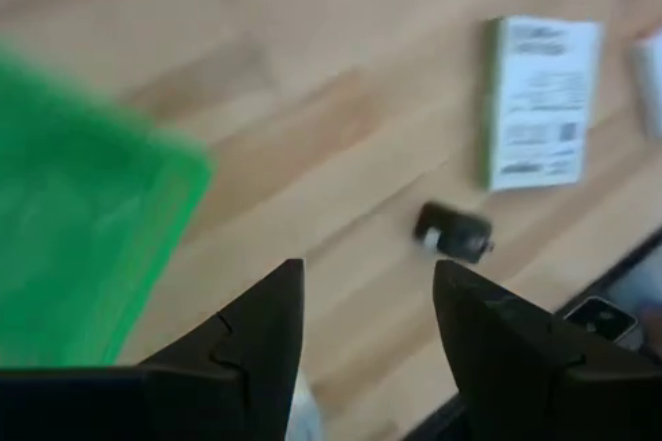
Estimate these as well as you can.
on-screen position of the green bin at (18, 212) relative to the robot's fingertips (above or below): Above.
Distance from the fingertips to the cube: 18.2 centimetres.
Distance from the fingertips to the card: 25.7 centimetres.
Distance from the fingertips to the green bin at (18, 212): 19.7 centimetres.
